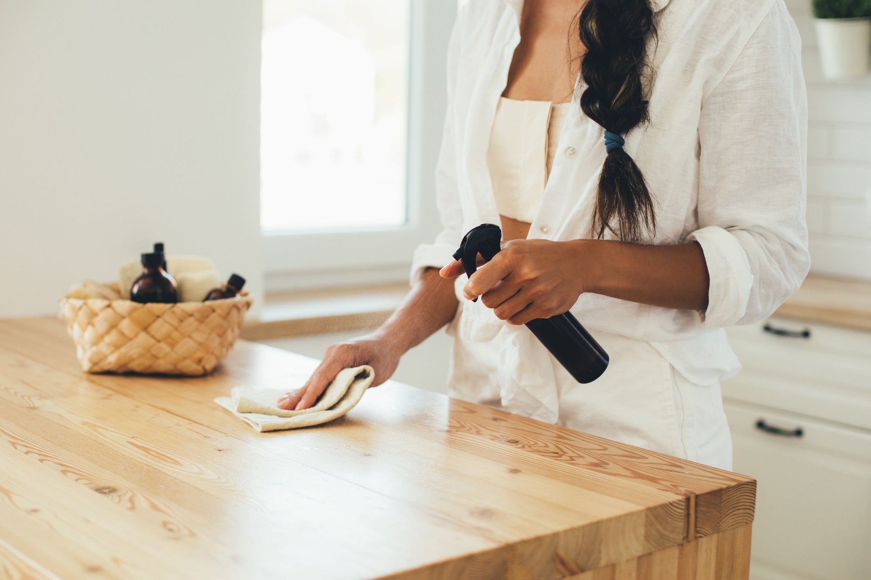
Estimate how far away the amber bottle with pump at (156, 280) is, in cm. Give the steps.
Edge pixels: (154, 251), (154, 302)
Real size ≈ 7.4 cm
Size in the image = 302 − 251 = 51 px
Focal length ≈ 850 px
Distance from the camera = focal length × real size ÷ size in the image = 850 × 7.4 ÷ 51 = 123.3 cm
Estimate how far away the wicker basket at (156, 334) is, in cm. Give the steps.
Edge pixels: (59, 304), (244, 320)
Real size ≈ 25.6 cm
Size in the image = √((244 − 59)² + (320 − 304)²) = 186 px
Distance from the camera = focal length × real size ÷ size in the image = 850 × 25.6 ÷ 186 = 117.0 cm
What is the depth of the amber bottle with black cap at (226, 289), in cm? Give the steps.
Edge pixels: (205, 301), (239, 275)
Real size ≈ 6.5 cm
Size in the image = √((239 − 205)² + (301 − 275)²) = 43 px
Distance from the camera = focal length × real size ÷ size in the image = 850 × 6.5 ÷ 43 = 128.5 cm
